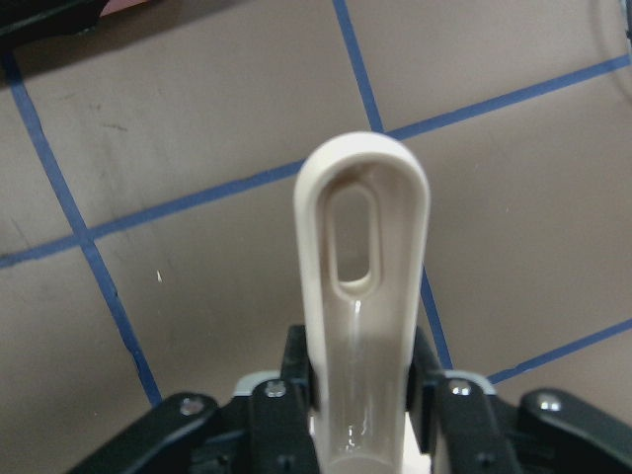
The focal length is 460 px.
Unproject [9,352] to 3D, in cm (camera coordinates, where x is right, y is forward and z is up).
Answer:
(-23.5, 34.4, -8.7)

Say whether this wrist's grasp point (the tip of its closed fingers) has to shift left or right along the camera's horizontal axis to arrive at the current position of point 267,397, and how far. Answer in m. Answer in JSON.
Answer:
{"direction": "left", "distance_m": 0.025}

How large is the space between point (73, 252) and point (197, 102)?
145 millimetres

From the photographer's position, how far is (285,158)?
0.360m

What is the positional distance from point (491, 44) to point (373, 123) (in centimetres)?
11.8

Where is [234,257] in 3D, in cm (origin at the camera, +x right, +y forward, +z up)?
(-7.0, 36.4, -1.7)

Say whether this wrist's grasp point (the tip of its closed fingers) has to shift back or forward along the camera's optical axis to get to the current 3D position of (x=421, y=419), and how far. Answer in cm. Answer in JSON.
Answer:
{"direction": "back", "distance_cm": 3.4}

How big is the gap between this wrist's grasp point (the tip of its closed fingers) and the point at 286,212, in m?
0.218

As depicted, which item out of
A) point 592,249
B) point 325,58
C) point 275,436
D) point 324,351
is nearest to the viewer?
point 275,436

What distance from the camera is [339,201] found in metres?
0.370

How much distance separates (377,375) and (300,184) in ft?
0.242

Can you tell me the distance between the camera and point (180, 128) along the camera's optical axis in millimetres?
344

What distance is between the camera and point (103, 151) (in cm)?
33.7

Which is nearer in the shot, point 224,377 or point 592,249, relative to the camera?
point 224,377

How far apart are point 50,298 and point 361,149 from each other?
0.322 metres

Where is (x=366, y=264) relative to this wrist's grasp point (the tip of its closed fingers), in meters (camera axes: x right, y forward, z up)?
(0.024, 0.222, 0.015)

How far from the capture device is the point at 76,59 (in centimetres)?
32.5

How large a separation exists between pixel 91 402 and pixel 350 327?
302 millimetres

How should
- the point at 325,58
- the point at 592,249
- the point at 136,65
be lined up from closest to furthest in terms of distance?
the point at 136,65, the point at 325,58, the point at 592,249

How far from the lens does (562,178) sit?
15.86 inches

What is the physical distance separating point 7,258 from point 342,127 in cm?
26.7

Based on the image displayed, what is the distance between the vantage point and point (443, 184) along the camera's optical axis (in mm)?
385

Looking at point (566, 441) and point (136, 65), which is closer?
point (566, 441)

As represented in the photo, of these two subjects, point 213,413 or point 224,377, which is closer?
point 213,413

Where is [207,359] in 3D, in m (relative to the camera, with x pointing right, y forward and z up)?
(-0.093, 0.371, -0.100)

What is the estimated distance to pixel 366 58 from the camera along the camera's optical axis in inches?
14.21

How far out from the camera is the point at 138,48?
332 mm
